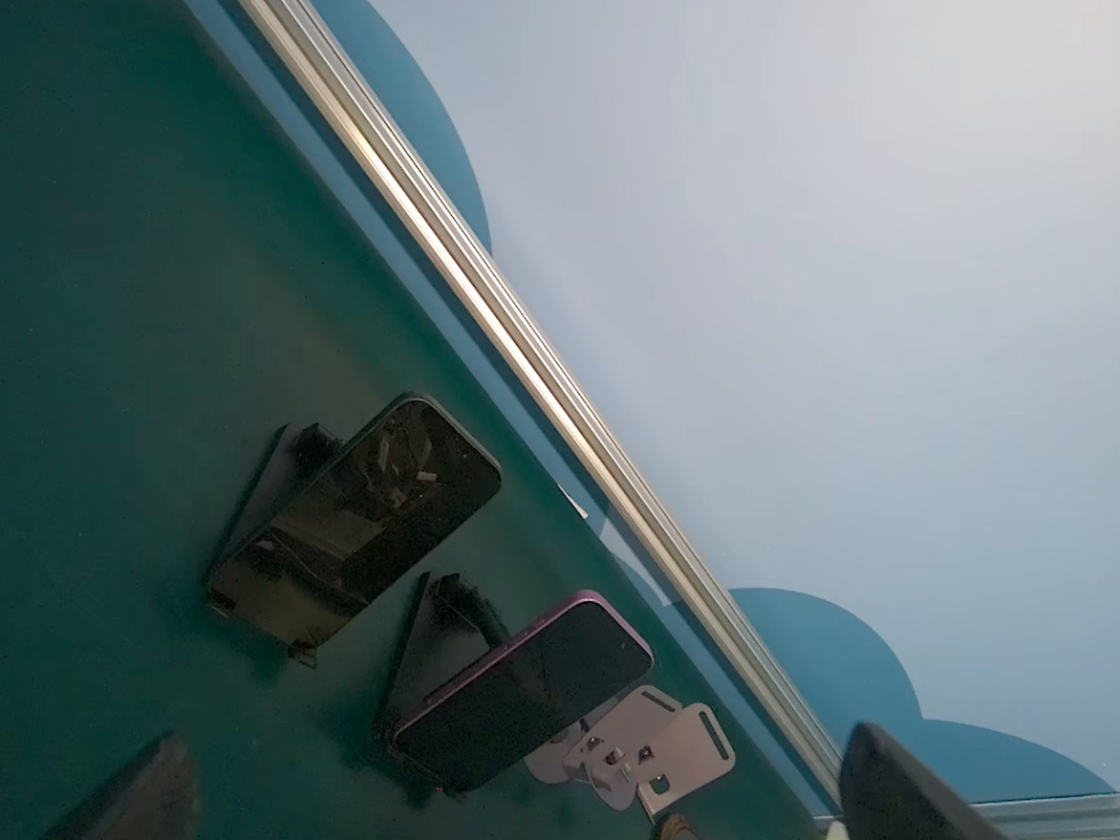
**Question:** Please report the distance between the lens and the purple phone. Measure in inches. Number only.
**Answer:** 14.0

**Question:** What's the overall length of the purple phone in inches? Number only.
**Answer:** 5.7

